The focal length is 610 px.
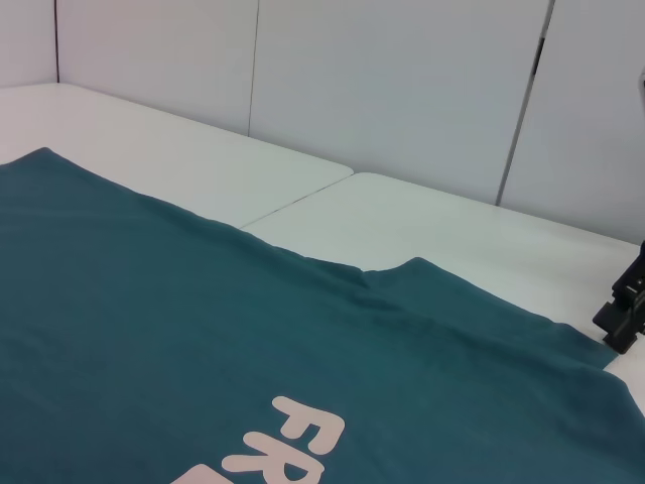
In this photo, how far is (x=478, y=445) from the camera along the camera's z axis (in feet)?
1.184

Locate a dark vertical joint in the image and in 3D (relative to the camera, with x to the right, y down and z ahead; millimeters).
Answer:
(524, 101), at (251, -174, 744)

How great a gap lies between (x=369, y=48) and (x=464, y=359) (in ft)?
1.657

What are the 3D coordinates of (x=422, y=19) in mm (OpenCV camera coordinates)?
(133, -281, 768)

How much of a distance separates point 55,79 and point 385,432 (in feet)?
3.101

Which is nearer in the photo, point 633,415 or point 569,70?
point 633,415

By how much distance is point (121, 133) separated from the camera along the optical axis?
0.852 metres

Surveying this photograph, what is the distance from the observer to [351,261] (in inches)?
22.75

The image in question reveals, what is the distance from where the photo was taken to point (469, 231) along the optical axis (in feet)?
2.267

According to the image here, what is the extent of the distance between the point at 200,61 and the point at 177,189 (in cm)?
32.7

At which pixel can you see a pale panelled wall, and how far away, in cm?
[393, 80], 80.9 cm

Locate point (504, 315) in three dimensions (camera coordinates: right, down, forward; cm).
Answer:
(15.3, 5.6, 50.2)

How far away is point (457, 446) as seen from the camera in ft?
1.175

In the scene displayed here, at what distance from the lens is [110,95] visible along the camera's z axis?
1.037m

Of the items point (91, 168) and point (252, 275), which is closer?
point (252, 275)

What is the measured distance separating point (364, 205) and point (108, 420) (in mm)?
446

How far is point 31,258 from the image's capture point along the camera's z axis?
0.496 metres

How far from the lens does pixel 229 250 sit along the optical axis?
0.547m

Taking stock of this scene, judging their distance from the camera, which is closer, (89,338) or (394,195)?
(89,338)
